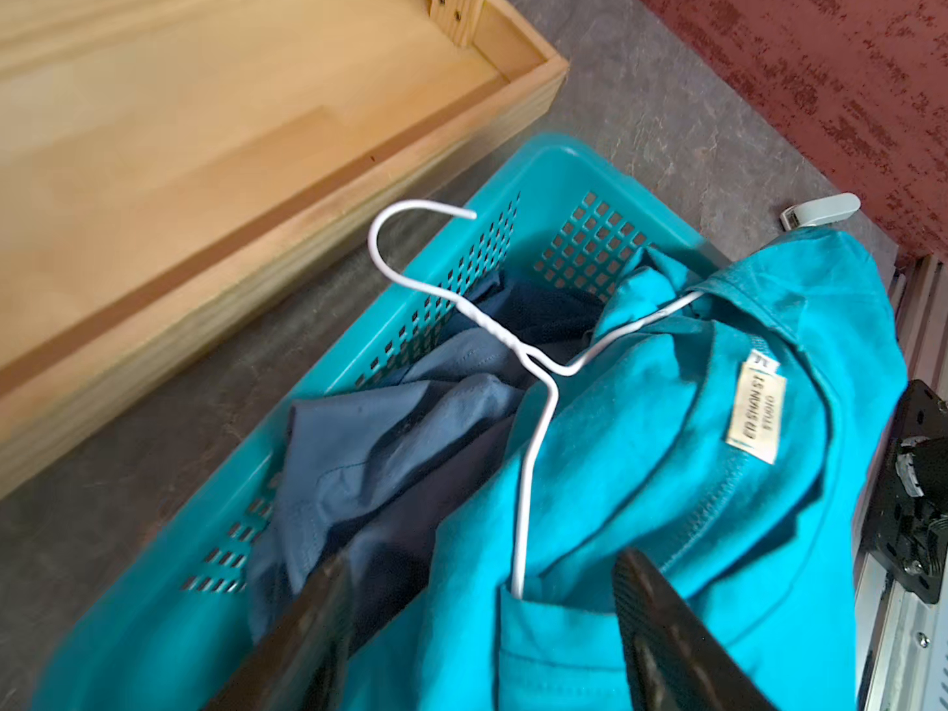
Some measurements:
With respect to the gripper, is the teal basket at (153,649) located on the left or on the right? Left
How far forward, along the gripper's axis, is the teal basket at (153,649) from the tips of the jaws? Roughly 0.028 m
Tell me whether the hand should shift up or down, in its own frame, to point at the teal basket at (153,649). Down
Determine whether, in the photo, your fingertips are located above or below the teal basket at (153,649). Above
